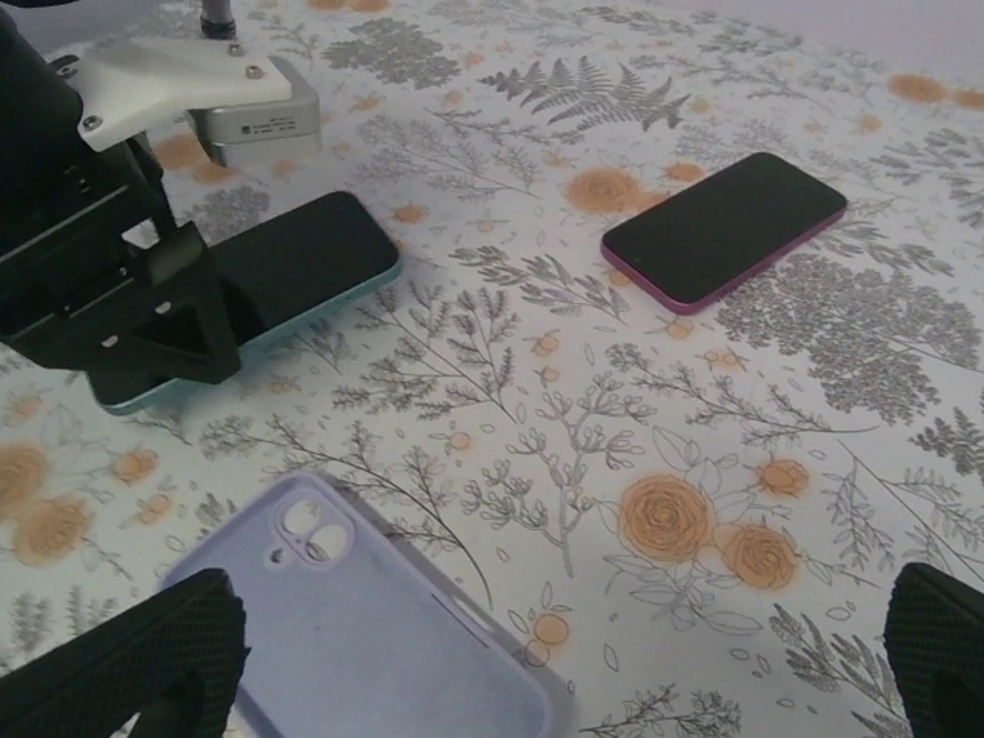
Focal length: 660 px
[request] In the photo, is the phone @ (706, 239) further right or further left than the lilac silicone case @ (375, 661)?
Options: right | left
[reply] right
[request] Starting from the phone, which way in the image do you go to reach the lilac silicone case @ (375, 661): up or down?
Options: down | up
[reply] down
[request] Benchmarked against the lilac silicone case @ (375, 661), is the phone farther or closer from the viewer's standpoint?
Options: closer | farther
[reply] farther
